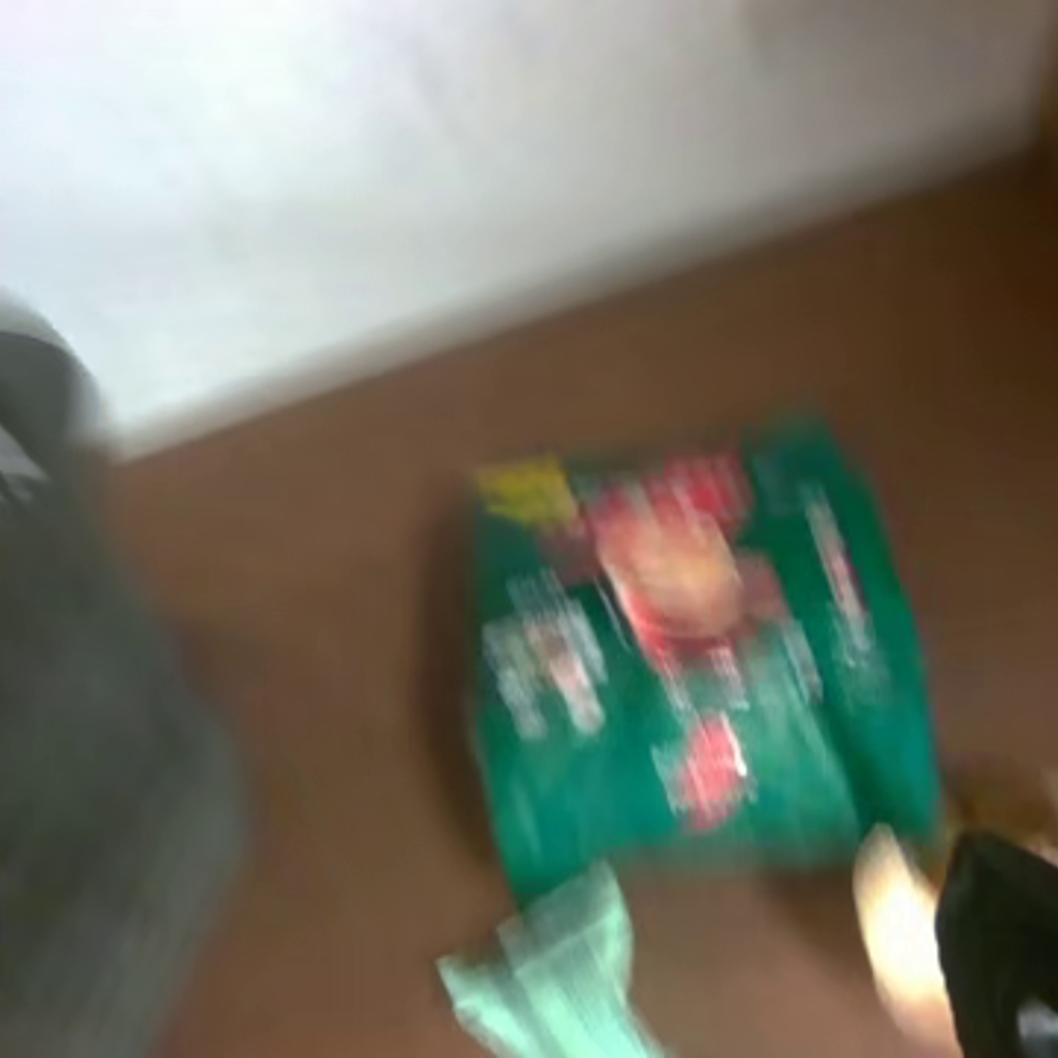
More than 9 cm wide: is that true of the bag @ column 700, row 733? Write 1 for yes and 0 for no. 1
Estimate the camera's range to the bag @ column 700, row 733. 0.407 m
